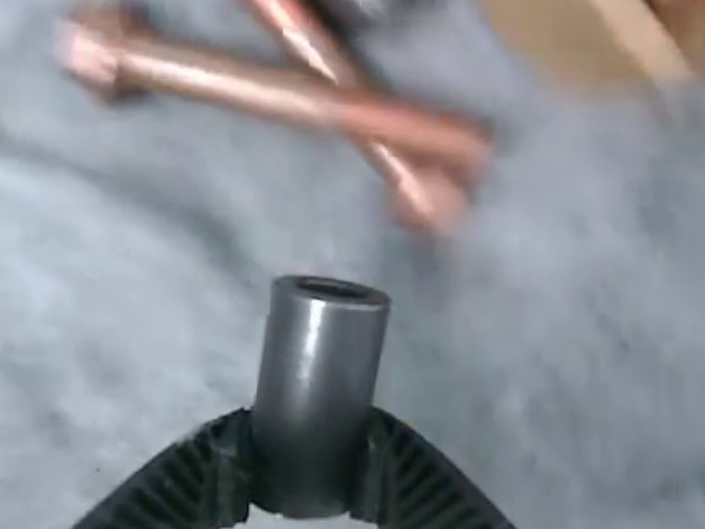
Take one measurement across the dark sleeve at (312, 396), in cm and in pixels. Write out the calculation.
True span ~ 1.9 cm
Endpoints: (257, 388), (371, 406)
Span in the image = sqrt((371 - 257)**2 + (406 - 388)**2) = 115 px
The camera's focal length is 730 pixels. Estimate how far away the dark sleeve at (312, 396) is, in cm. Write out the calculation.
Distance = focal length * true span / span in the image = 730 * 1.9 / 115 = 12.1 cm
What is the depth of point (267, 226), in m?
0.15
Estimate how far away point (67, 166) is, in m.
0.14
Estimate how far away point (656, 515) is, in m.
0.17
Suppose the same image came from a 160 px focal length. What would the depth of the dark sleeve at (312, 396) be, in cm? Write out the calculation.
Distance = focal length * true span / span in the image = 160 * 1.9 / 115 = 2.6 cm
